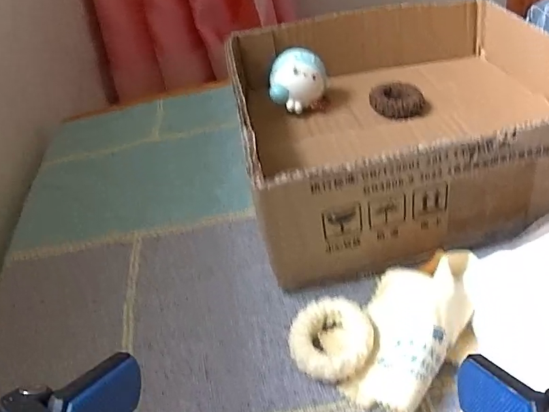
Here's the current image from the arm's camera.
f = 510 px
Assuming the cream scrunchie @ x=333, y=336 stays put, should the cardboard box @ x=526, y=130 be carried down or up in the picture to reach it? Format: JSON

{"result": "down"}

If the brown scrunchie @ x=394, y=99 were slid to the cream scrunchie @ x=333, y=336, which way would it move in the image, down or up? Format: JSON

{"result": "down"}

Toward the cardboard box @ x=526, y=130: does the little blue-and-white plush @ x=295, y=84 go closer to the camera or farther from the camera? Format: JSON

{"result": "closer"}

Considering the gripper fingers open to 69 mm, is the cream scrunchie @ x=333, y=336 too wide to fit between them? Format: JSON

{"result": false}

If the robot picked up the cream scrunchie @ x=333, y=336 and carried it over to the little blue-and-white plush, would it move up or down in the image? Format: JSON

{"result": "up"}

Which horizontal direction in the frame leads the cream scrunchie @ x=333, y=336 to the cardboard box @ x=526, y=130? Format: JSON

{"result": "right"}

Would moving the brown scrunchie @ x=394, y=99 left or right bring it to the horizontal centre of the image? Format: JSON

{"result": "left"}

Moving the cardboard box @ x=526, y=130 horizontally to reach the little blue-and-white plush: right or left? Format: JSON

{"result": "left"}

